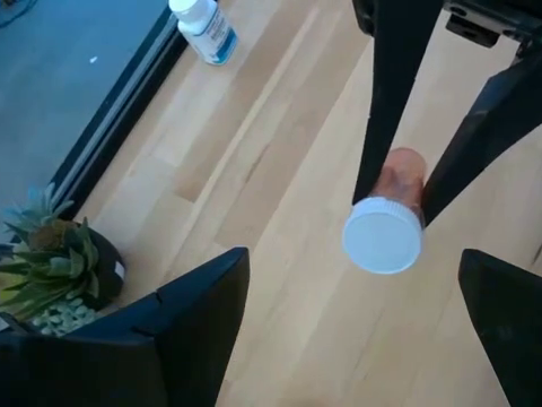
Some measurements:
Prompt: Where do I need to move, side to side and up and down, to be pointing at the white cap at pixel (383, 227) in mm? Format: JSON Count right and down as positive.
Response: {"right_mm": 11, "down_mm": -8}

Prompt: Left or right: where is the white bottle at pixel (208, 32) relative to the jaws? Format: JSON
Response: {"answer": "left"}

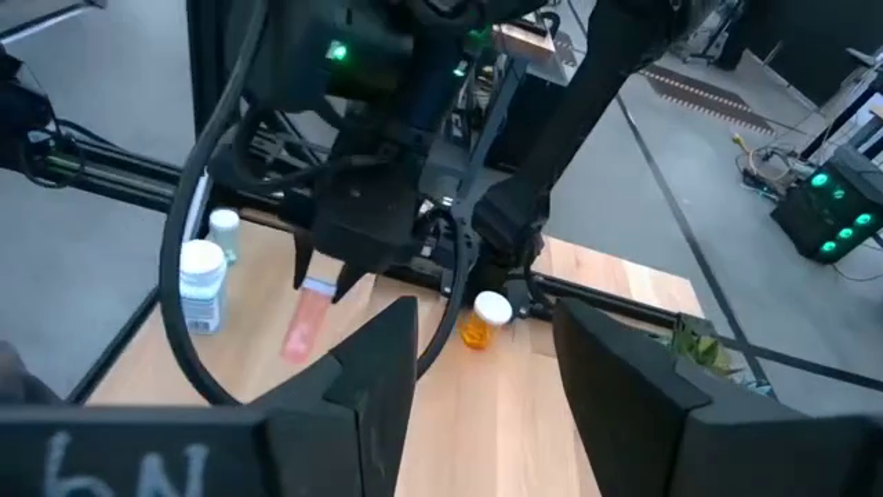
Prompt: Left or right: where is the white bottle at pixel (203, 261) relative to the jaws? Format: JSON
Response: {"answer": "left"}

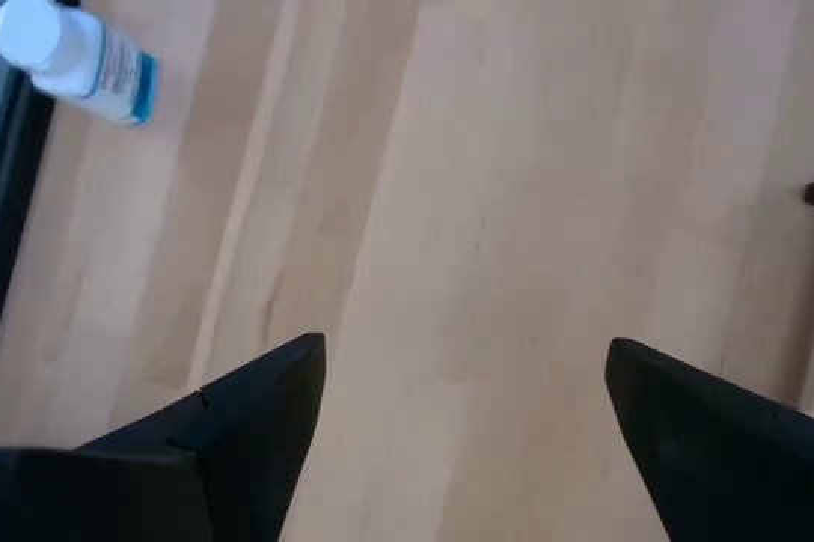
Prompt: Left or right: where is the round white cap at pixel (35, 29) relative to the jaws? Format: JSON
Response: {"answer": "left"}

